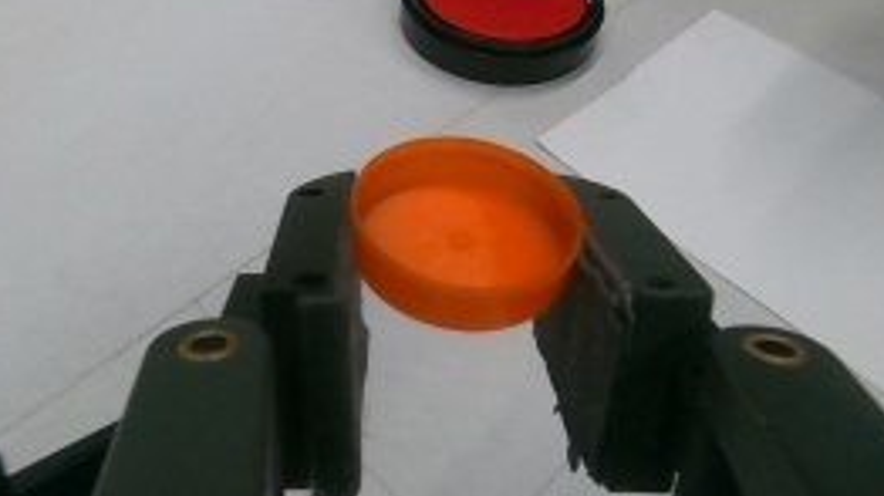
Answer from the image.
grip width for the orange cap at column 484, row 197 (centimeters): 3
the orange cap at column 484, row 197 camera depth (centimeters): 10
